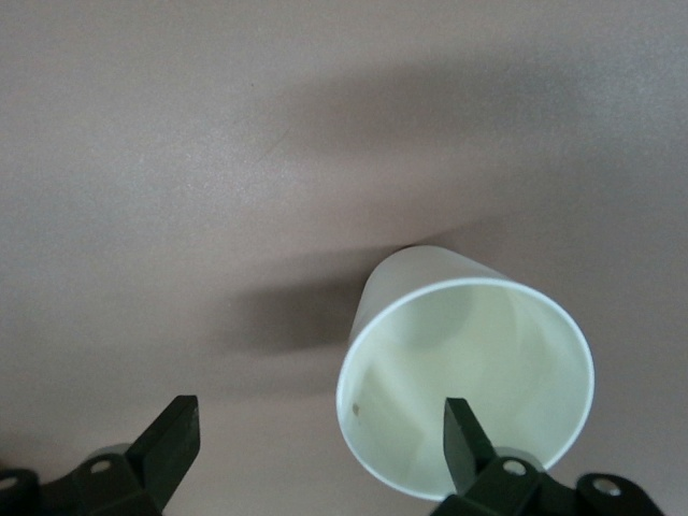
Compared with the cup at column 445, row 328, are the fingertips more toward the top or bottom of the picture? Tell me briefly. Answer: The fingertips are nearer the bottom of the picture than the cup at column 445, row 328.
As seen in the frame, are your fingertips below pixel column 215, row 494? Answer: No.
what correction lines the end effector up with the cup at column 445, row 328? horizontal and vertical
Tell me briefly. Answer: Approximately 5.9 cm right and 2.5 cm up.
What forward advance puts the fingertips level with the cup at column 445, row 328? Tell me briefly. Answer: 4.7 cm from the fingertips.
